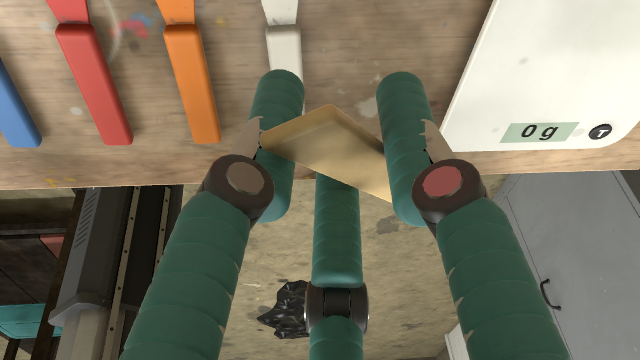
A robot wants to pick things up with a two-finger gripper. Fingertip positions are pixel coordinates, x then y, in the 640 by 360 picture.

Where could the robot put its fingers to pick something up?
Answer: [[163, 84], [227, 81]]

